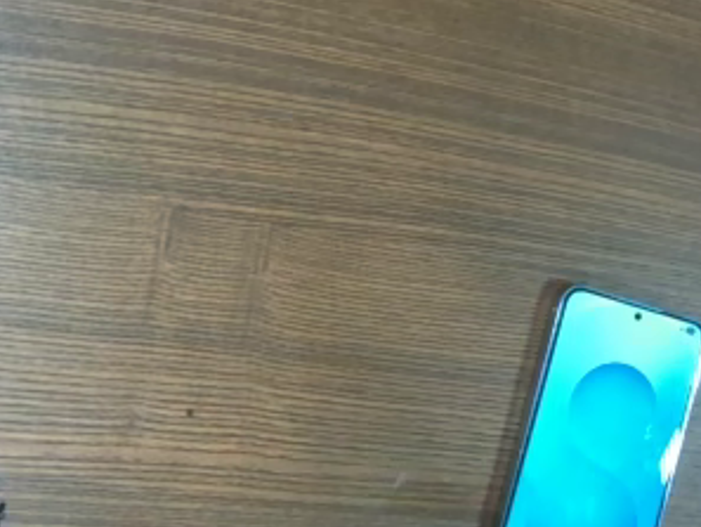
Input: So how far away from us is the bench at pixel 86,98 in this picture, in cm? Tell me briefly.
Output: Along the camera's viewing axis, the bench at pixel 86,98 is 27.4 centimetres out.
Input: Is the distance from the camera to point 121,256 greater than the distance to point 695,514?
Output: nope
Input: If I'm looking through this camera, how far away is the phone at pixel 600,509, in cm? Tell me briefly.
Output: Measured from the camera, the phone at pixel 600,509 is 31.4 centimetres away.
